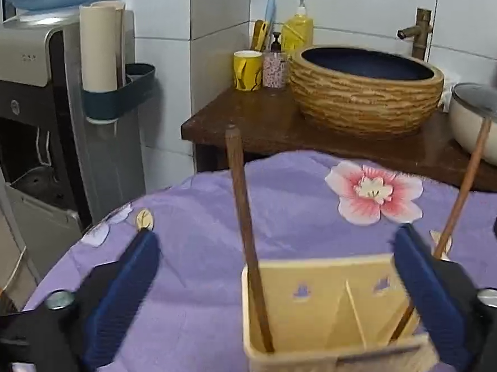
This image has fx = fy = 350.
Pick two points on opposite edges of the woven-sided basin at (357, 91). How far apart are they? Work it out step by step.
Real size ~ 33.8 cm
Edge pixels: (289, 77), (436, 107)
Size in pixels = sqrt((436 - 289)**2 + (107 - 77)**2) = 150 px
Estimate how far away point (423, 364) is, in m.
0.179
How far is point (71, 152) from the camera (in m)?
0.627
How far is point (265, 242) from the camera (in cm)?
43.1
